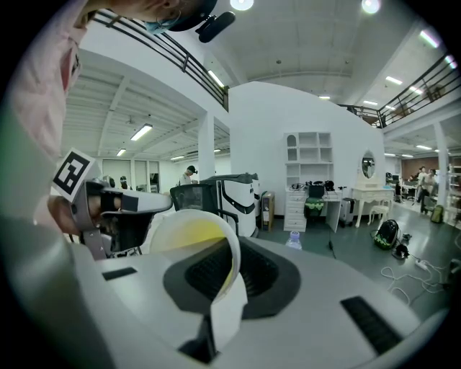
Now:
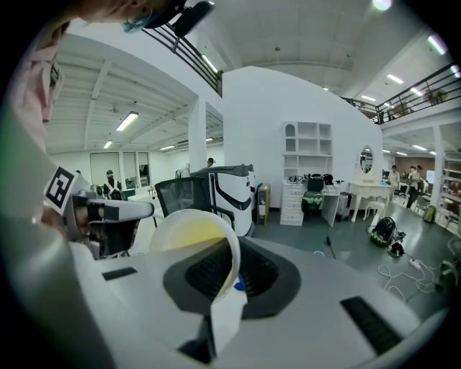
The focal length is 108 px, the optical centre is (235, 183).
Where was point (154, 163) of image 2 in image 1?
[164, 172]
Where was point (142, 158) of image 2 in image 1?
[152, 167]
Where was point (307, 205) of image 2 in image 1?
[309, 211]
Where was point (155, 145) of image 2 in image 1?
[165, 155]
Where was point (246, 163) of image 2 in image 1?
[250, 172]
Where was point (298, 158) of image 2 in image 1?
[300, 166]
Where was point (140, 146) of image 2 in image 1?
[151, 155]
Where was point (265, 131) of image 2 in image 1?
[268, 142]
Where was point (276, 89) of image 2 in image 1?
[277, 103]
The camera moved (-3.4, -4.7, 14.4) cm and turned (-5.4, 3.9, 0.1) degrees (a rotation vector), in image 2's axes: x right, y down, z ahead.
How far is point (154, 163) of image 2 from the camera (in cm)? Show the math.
Match in image 1: (164, 172)
Lens distortion: too large to triangulate
Depth ≈ 514.9 cm
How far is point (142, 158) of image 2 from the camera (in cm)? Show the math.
Match in image 1: (152, 167)
Lens distortion: too large to triangulate
Depth ≈ 483.6 cm
